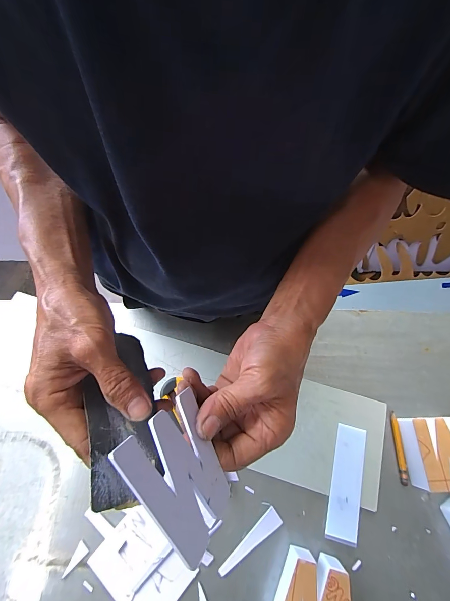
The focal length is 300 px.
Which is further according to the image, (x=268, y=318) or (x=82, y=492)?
(x=82, y=492)

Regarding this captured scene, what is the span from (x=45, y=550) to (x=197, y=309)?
14.03 inches

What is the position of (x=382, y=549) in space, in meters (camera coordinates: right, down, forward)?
(0.195, 0.309, 0.371)

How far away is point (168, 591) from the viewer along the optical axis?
1.172ft

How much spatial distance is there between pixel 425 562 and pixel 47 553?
1.540 feet

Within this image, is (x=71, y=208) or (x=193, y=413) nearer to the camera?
(x=193, y=413)

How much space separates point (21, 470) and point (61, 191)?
1.218 ft

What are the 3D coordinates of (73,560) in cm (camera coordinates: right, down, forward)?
(-18.6, 32.0, 36.9)

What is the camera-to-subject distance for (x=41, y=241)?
25.5 cm

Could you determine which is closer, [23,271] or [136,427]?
[136,427]

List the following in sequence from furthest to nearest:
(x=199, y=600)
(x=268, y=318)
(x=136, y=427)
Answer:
(x=199, y=600) > (x=268, y=318) > (x=136, y=427)

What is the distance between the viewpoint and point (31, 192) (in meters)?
0.279

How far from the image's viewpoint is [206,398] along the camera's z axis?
9.21 inches

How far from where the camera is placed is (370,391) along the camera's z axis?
44.4 centimetres

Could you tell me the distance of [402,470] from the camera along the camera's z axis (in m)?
0.402

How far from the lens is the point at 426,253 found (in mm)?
1258

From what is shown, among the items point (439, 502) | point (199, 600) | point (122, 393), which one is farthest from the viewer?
point (439, 502)

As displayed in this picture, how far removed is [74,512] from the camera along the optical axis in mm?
388

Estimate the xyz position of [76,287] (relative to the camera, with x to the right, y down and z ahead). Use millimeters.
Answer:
(-117, -11, 236)

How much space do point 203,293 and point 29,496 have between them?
362mm

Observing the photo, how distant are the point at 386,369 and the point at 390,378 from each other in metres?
0.013

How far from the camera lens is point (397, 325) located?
478 millimetres

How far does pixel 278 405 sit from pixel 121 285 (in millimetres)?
243
